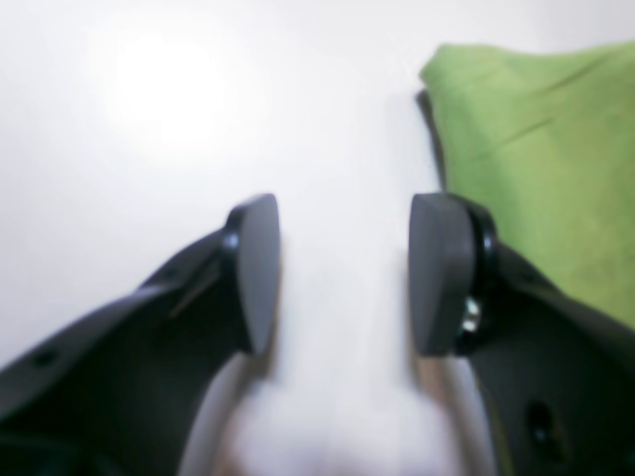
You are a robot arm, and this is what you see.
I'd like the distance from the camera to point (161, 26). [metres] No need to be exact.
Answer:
about 0.12m
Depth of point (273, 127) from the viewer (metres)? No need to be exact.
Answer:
about 0.13m
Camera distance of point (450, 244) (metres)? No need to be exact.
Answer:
about 0.08m
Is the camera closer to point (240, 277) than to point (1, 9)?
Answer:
yes
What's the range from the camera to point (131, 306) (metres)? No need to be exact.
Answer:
about 0.07m
